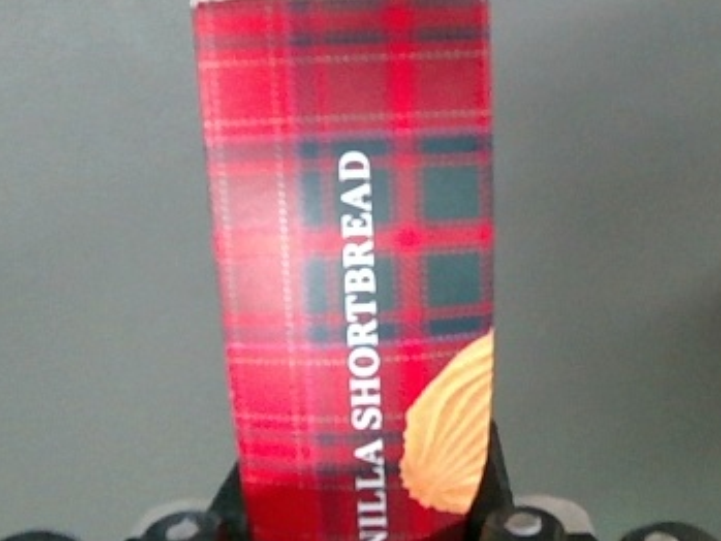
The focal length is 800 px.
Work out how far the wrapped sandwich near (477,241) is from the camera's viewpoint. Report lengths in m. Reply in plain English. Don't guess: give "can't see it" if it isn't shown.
can't see it

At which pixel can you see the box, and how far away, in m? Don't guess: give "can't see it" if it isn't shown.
(348,288), 0.115m

